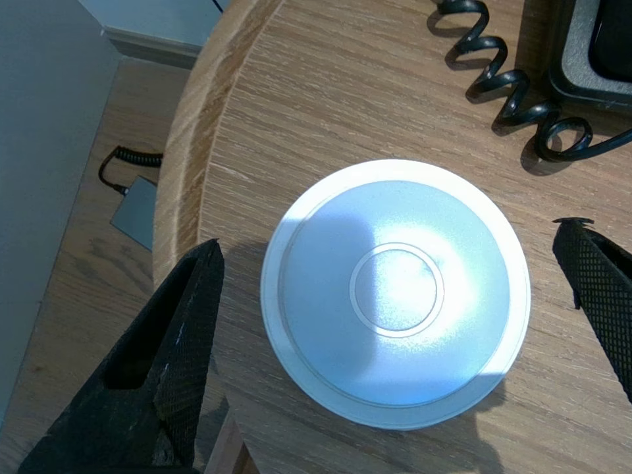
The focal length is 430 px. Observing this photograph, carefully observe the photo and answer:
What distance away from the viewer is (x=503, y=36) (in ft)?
0.581

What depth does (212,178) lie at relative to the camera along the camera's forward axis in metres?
0.197

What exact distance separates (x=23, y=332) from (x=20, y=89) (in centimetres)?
42.1

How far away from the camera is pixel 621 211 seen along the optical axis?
174 millimetres

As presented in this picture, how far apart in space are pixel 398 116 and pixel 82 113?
72.0 cm

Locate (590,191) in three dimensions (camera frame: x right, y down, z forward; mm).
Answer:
(115, -19, 178)

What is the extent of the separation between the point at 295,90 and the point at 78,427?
0.151 meters

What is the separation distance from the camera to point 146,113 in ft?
2.615

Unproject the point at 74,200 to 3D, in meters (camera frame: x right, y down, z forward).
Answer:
(-0.444, -0.067, 0.774)

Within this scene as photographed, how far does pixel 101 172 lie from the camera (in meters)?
0.787

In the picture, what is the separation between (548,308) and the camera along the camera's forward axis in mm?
167

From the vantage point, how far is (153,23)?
0.663 metres

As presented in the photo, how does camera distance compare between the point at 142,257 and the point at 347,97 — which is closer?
the point at 347,97

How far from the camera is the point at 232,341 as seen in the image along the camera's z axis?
0.620 feet

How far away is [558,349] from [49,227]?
802mm

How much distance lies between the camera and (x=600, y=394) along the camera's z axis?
16.4 cm

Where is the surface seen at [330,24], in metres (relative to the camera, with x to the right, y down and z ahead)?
(0.006, -0.090, 0.180)

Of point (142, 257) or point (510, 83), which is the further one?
point (142, 257)

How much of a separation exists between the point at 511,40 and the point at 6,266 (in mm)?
772

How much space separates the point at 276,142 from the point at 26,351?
0.812 m
